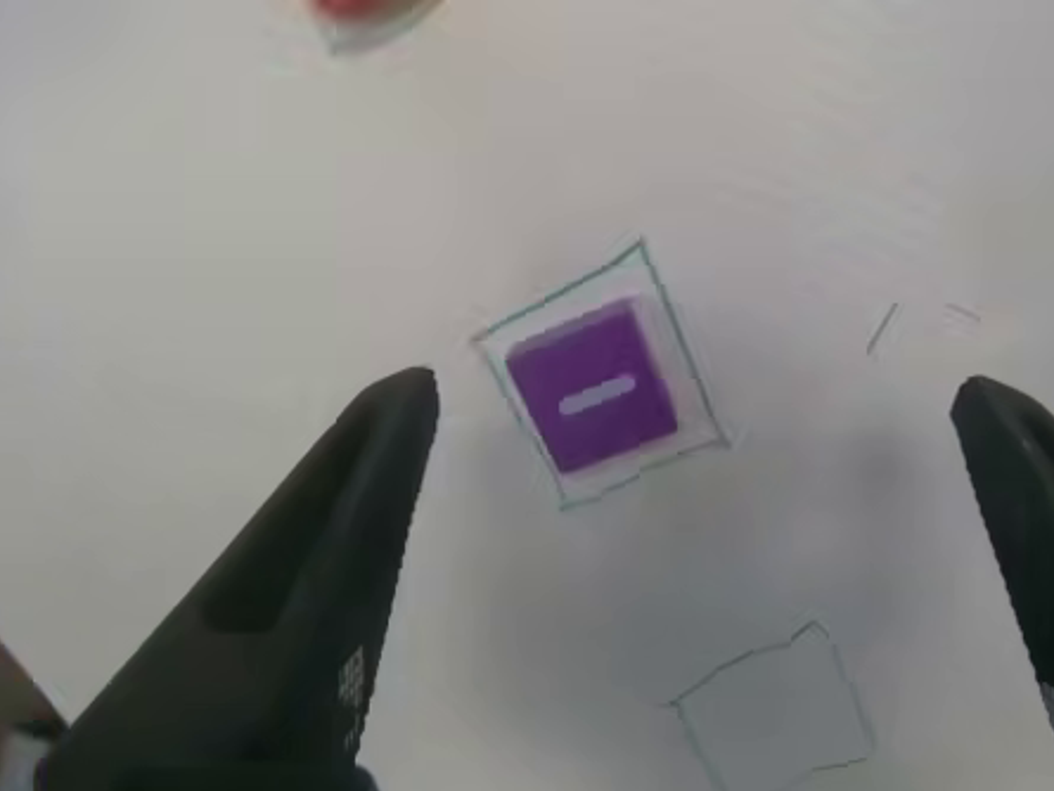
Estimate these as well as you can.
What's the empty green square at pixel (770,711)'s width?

49 mm

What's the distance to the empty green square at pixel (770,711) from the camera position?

218 mm

